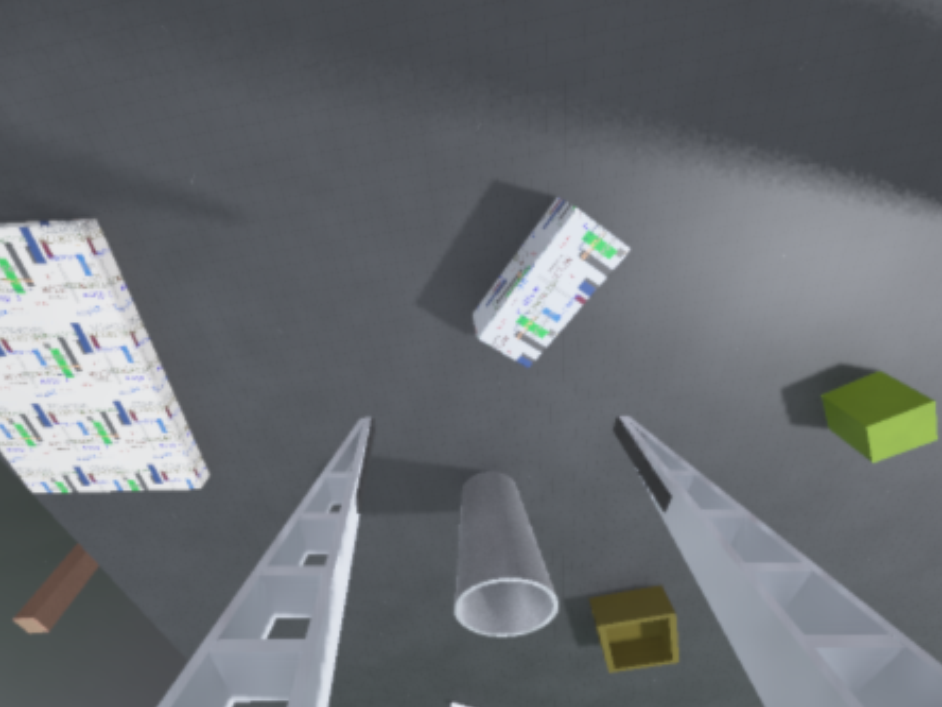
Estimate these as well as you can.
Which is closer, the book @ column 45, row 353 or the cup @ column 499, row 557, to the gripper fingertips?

The cup.

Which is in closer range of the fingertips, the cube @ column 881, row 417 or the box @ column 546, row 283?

The box.

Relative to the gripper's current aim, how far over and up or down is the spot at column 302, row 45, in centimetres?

8.1 cm to the left, 11.5 cm up.

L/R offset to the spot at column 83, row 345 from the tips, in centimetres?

24.3 cm to the left.

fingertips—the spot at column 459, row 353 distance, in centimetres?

Roughly 15.9 cm.

